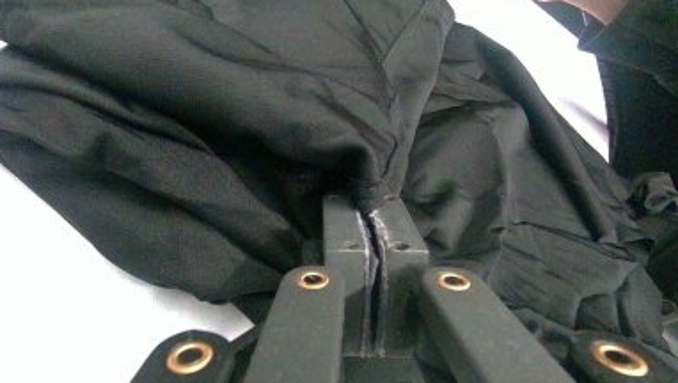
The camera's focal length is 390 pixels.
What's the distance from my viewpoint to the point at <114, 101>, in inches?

Approximately 3.5 inches.

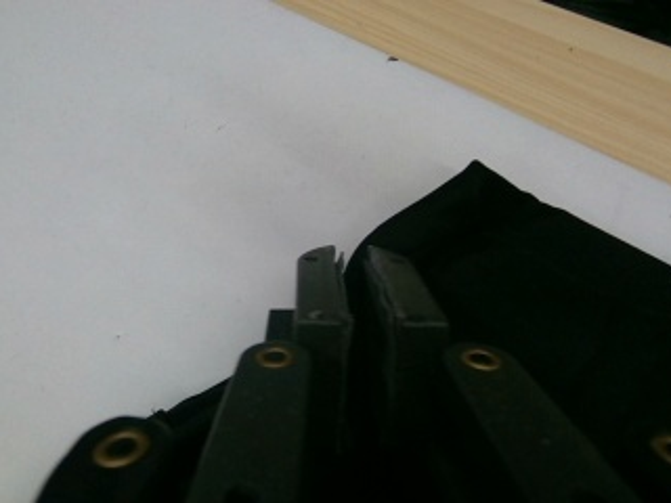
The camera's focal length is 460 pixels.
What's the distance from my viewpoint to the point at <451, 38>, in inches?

Approximately 7.9 inches.

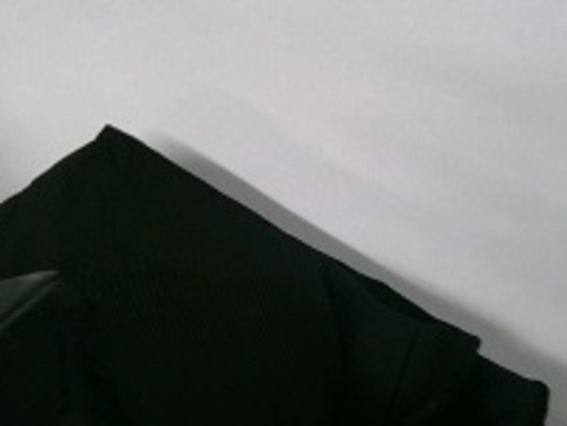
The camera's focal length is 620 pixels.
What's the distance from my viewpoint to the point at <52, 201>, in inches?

Approximately 7.6 inches.

